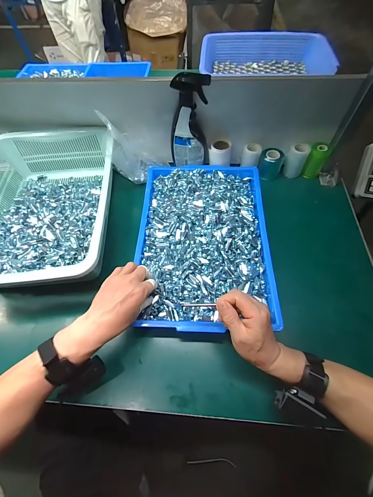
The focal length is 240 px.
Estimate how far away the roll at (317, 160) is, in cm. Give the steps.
Opposite edges: (323, 142), (308, 179)
True size ≈ 10.5 cm
Size in pixels = sqrt((323 - 308)^2 + (179 - 142)^2) = 40 px
Distance = focal length * true size / size in pixels = 240 * 10.5 / 40 = 63.0 cm
